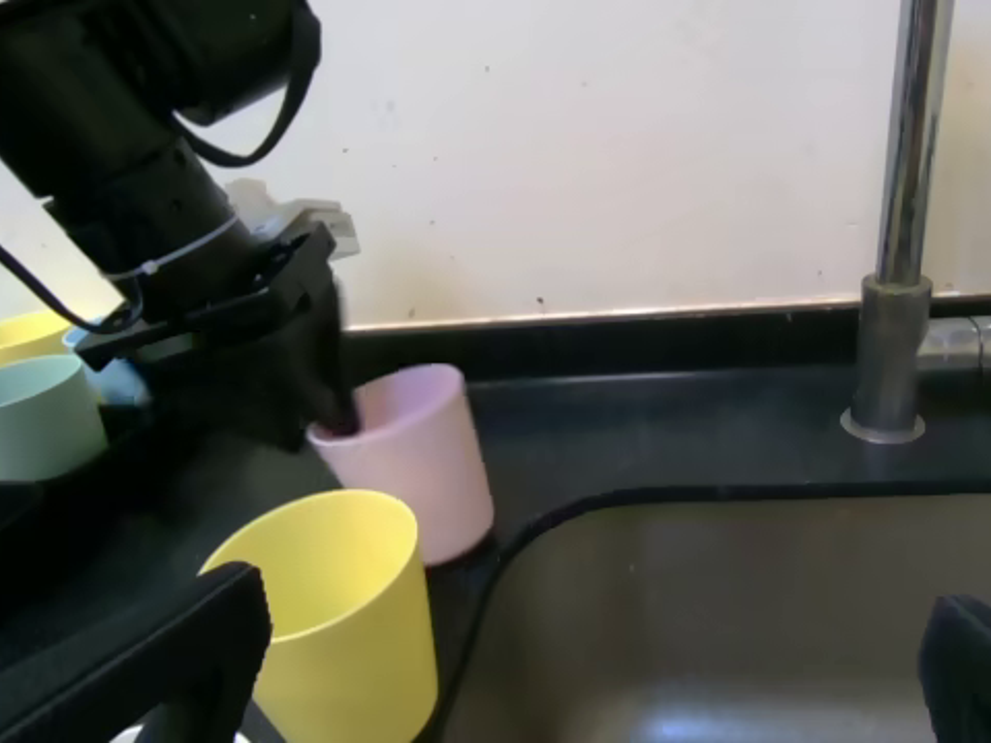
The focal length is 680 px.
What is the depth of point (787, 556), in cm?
34.9
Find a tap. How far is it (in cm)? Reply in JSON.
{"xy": [911, 343], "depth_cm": 37.1}
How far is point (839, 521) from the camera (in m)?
0.355
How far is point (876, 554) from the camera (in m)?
0.350
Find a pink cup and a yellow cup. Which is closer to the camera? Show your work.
Pink cup: at (411, 457), depth ≈ 30.8 cm
Yellow cup: at (345, 680), depth ≈ 21.9 cm
Depths: 21.9 < 30.8
Answer: yellow cup
